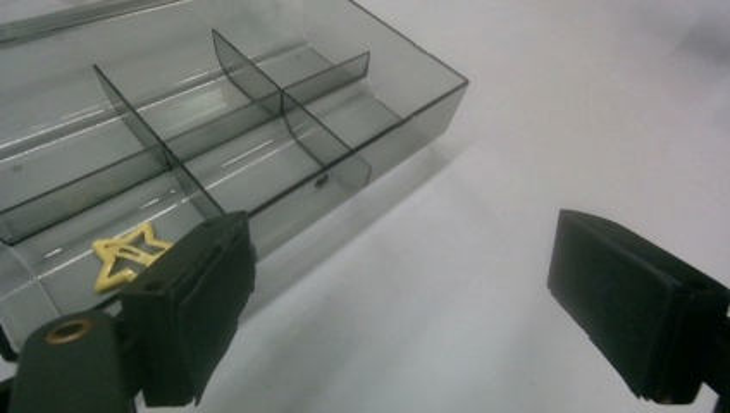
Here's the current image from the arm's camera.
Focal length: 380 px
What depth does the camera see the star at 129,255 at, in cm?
about 14.4 cm
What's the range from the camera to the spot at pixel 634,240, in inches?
about 3.0 in
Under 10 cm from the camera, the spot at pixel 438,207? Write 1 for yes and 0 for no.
0
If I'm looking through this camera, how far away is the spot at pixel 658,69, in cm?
about 30.2 cm
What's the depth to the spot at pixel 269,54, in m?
about 0.230 m
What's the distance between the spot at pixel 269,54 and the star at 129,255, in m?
about 0.146 m
